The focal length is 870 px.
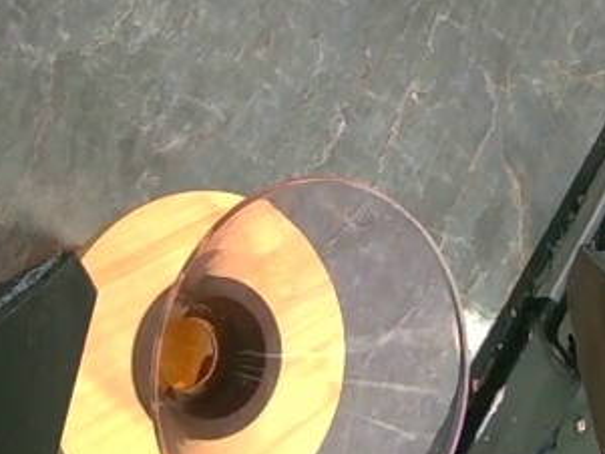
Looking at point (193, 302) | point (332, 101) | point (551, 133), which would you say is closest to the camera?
point (193, 302)

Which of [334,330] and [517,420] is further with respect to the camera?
[517,420]

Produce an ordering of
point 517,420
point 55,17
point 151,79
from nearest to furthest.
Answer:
1. point 55,17
2. point 151,79
3. point 517,420

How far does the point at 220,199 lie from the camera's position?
0.32m

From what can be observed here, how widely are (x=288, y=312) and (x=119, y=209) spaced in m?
0.15

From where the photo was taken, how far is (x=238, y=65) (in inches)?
19.48

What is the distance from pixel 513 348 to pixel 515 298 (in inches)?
1.41

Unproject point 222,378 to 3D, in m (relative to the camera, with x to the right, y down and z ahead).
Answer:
(-0.030, 0.057, 0.335)

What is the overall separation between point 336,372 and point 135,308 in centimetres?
8.8

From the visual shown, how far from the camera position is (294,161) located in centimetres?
51.4

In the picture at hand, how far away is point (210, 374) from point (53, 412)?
204 mm

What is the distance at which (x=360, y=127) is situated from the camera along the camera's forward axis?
1.781ft

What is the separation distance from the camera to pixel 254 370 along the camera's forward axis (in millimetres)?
332

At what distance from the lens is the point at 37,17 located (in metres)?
0.43

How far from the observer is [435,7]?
0.58 meters

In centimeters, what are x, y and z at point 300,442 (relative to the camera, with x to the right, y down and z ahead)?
(0.0, 8.2, 33.7)

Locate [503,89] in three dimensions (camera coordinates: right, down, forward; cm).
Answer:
(14.6, -10.0, 62.0)

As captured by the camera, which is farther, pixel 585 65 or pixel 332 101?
pixel 585 65

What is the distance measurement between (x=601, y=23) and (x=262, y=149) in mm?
348

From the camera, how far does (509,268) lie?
613 millimetres

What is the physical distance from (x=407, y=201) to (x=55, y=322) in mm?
443

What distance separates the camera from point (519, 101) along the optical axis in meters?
0.63

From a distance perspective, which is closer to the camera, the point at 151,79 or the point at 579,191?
the point at 151,79
